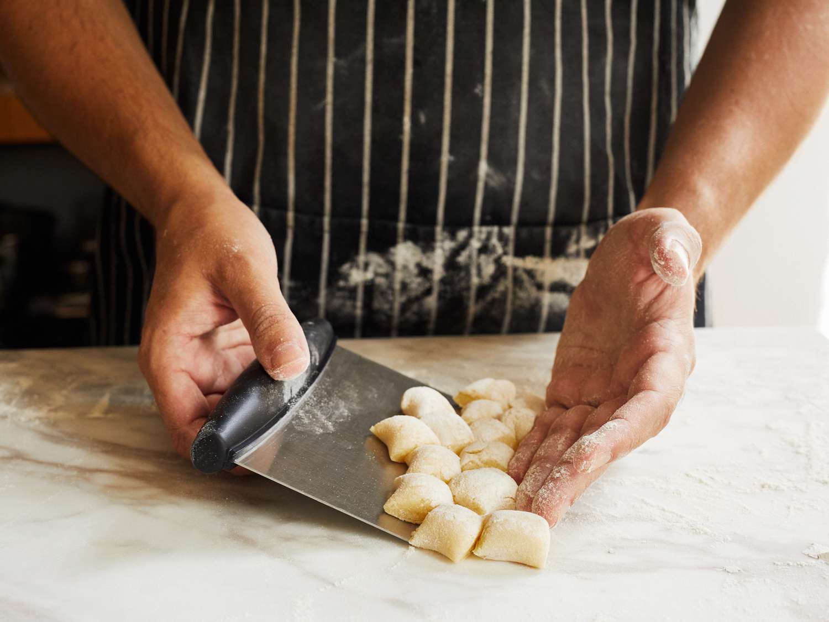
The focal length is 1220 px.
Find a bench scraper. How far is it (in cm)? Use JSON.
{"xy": [311, 429], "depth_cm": 65.0}
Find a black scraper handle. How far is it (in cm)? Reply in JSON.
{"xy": [256, 404], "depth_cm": 63.0}
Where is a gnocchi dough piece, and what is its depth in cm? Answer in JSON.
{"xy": [515, 538], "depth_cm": 57.8}
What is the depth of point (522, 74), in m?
0.867
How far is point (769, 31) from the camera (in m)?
0.807
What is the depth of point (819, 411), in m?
0.739
